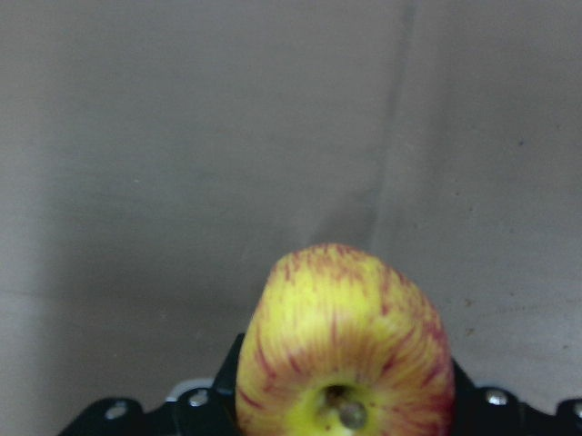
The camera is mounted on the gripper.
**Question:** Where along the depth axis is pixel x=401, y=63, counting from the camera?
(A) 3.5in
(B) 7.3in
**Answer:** B

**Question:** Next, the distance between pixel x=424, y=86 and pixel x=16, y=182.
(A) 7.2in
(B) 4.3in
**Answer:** A

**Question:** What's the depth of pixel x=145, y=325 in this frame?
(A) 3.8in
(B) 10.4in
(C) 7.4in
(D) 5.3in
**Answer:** C

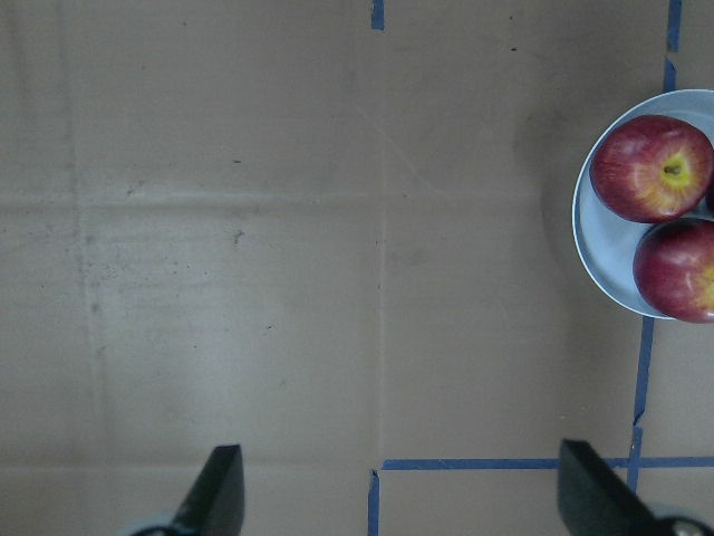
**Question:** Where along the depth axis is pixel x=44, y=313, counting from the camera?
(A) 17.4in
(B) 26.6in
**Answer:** A

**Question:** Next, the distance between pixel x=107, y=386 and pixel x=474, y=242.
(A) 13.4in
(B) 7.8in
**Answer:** A

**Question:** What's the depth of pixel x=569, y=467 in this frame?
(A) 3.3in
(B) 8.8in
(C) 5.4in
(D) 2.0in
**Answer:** C

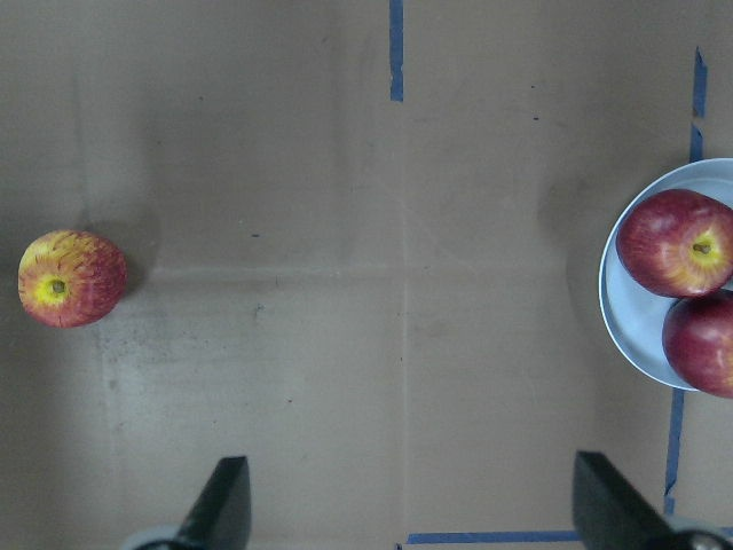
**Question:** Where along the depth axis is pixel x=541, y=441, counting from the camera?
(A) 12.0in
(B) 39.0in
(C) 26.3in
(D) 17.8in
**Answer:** D

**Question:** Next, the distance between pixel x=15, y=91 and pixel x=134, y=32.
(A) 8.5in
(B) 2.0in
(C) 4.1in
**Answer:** C

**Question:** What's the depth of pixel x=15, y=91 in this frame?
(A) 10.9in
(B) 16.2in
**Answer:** B

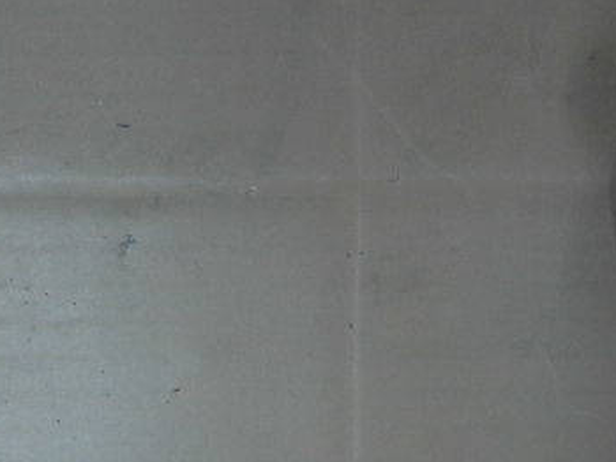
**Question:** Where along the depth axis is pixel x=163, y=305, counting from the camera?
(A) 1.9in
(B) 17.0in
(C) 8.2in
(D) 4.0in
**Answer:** B

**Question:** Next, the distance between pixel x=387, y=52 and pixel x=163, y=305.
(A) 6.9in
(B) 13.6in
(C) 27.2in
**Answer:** A

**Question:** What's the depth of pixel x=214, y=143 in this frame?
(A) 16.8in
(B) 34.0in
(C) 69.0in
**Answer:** A

